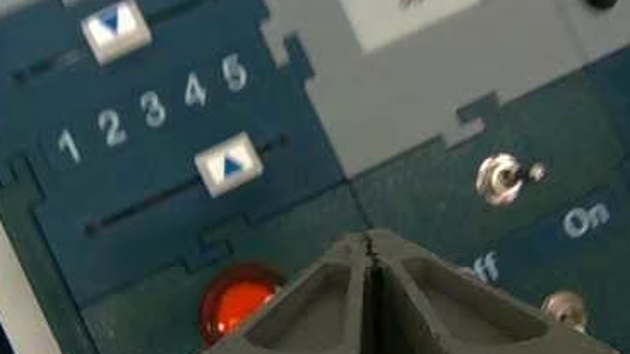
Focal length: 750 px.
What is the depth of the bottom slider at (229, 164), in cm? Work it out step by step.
Physical span ≈ 2.0 cm
Edge pixels: (201, 179), (256, 151)
Span in pixels = √((256 - 201)² + (179 - 151)²) = 62 px
Distance = focal length × physical span / span in pixels = 750 × 2.0 / 62 = 24.2 cm
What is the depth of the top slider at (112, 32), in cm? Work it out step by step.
Physical span ≈ 1.8 cm
Edge pixels: (90, 44), (142, 18)
Span in pixels = √((142 - 90)² + (44 - 18)²) = 58 px
Distance = focal length × physical span / span in pixels = 750 × 1.8 / 58 = 23.3 cm
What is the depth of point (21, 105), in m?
0.24
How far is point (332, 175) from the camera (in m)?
0.26
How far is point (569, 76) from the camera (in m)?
0.27
